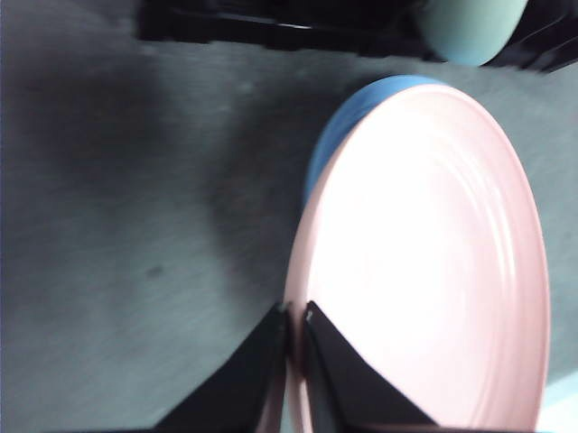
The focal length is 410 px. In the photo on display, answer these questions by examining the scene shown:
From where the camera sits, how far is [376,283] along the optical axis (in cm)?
16.9

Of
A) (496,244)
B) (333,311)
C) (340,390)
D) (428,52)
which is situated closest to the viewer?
(340,390)

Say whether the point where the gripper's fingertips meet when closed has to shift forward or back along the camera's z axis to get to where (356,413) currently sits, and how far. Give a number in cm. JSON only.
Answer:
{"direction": "back", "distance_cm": 5.3}

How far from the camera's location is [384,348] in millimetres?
169

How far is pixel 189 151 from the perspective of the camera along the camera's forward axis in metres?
0.242

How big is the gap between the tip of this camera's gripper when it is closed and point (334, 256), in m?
0.032

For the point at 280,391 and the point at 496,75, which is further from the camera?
the point at 496,75

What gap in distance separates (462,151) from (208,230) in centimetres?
14.7

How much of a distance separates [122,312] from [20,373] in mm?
51

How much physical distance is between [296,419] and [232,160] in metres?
0.177

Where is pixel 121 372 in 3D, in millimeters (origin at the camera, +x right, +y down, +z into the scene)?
(-90, 81, 214)

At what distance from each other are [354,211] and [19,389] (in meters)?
0.177

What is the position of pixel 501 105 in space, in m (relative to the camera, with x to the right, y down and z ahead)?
(0.191, -0.104, 0.383)

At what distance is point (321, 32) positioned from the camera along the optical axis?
10.75 inches

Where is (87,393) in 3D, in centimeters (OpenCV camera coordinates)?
(-10.4, 8.8, 20.5)

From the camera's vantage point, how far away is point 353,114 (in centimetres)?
27.2

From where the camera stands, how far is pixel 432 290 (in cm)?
20.3

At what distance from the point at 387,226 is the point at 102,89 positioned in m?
0.169

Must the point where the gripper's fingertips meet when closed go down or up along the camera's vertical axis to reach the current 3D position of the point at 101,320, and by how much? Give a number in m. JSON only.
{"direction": "down", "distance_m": 0.024}

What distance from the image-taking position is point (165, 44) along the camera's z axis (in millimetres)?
243

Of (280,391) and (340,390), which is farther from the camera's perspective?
(280,391)

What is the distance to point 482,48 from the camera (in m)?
0.232

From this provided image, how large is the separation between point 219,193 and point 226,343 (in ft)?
0.292

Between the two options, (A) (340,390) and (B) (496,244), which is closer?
(A) (340,390)

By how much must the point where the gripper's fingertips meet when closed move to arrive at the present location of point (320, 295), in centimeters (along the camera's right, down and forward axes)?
(0.7, -0.3, 1.6)

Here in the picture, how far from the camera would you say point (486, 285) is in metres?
0.233

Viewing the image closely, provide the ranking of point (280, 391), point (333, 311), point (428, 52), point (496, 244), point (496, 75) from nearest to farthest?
point (280, 391) → point (333, 311) → point (496, 244) → point (428, 52) → point (496, 75)
